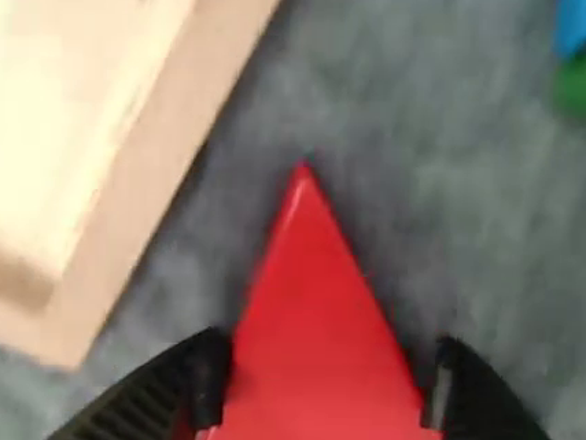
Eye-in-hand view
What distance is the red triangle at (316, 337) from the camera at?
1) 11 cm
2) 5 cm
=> 1
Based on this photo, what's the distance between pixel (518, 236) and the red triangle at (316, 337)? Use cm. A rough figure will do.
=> 4 cm
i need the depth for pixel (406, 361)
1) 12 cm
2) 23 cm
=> 1
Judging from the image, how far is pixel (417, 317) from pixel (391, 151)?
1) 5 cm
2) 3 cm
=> 2
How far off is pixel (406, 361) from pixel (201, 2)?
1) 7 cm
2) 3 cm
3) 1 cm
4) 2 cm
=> 1
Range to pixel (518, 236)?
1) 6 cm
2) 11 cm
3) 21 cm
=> 2
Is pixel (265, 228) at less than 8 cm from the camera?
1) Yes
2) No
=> 2
